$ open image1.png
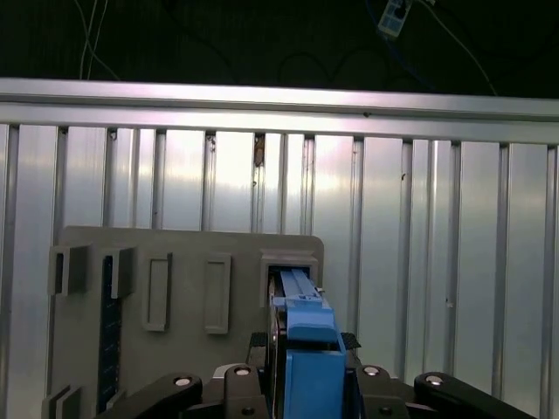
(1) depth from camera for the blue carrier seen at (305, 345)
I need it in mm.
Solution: 134 millimeters.
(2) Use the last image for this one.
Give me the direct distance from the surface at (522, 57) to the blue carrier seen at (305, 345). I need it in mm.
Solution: 1367 millimeters.
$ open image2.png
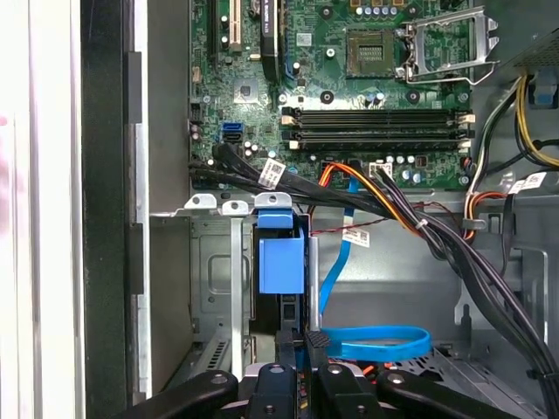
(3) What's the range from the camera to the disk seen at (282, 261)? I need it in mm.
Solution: 164 millimeters.
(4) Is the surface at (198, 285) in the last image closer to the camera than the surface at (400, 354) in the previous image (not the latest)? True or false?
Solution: False.
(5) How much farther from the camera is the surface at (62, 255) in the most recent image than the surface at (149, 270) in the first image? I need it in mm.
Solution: 68 millimeters.
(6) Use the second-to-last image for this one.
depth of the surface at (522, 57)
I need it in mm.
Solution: 1107 millimeters.
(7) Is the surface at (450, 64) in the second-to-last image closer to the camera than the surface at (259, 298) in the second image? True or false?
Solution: False.
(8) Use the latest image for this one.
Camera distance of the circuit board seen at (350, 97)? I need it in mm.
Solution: 304 millimeters.
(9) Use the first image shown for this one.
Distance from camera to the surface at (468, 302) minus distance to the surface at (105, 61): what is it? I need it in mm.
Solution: -839 millimeters.
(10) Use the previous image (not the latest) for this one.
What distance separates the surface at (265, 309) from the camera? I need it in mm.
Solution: 260 millimeters.
